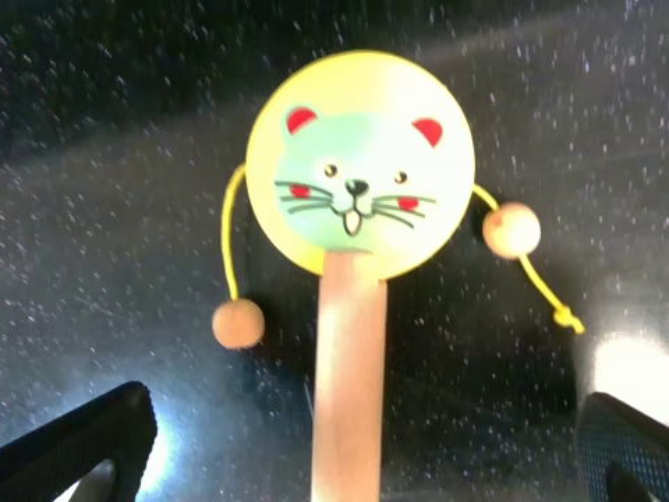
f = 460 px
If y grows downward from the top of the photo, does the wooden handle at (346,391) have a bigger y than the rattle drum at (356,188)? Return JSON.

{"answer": "yes"}

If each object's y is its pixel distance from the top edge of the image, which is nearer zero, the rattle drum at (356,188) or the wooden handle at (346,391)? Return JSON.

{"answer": "the rattle drum"}

